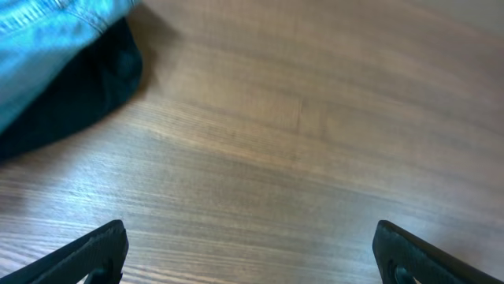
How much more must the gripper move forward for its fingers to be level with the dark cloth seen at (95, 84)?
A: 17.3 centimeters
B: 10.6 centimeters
A: 17.3 centimeters
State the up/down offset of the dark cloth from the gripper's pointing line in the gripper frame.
up by 1.5 centimeters
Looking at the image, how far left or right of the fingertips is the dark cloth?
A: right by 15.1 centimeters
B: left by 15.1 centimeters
B: left by 15.1 centimeters
